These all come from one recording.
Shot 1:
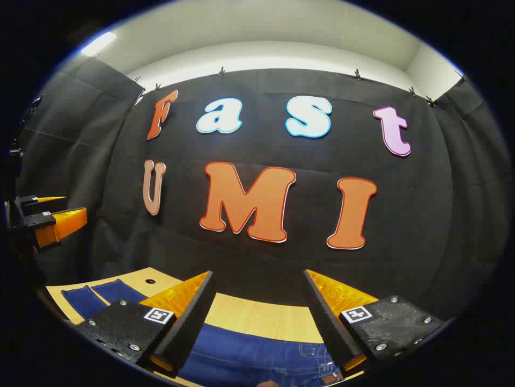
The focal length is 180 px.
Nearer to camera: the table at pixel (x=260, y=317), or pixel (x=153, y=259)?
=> The table at pixel (x=260, y=317).
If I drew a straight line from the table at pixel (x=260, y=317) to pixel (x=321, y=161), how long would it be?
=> Approx. 73.7 cm.
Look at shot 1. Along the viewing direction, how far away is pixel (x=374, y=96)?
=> Approx. 55.6 cm.
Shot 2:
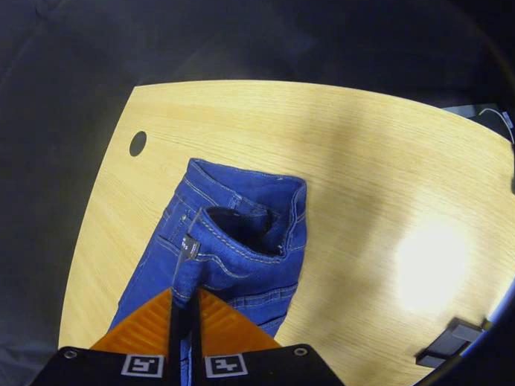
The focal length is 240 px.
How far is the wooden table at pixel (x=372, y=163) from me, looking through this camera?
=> Approx. 22.4 cm.
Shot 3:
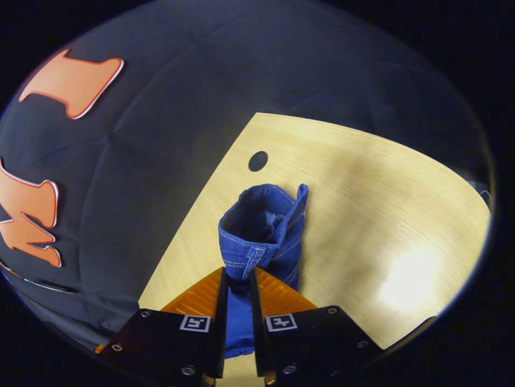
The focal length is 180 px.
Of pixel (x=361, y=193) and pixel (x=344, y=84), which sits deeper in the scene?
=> Pixel (x=344, y=84).
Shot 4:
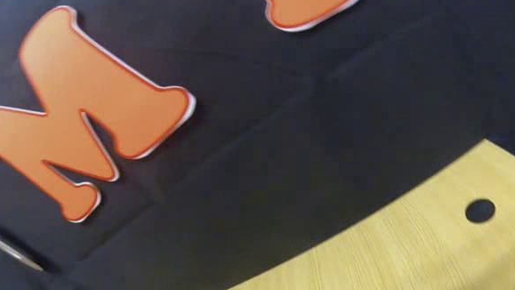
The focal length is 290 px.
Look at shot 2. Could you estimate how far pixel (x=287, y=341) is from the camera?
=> Approx. 21.0 cm.
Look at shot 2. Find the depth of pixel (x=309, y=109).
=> Approx. 26.7 cm.
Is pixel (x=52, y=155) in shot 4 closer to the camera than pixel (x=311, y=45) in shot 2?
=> Yes.
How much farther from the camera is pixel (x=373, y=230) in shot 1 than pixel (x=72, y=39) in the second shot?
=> 28.1 cm.
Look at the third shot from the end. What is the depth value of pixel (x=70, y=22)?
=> Approx. 24.6 cm.
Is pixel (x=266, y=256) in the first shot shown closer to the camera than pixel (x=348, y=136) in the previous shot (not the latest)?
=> No.
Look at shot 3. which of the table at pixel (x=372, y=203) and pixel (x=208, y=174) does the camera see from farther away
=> Pixel (x=208, y=174).
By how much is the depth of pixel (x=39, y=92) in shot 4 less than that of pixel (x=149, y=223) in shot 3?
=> 8.4 cm.
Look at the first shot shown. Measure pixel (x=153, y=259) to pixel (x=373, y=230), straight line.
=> Approx. 108.7 cm.
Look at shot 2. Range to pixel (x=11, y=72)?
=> Approx. 20.3 cm.
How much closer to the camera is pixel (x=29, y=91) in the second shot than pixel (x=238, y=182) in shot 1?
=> 39.3 cm.
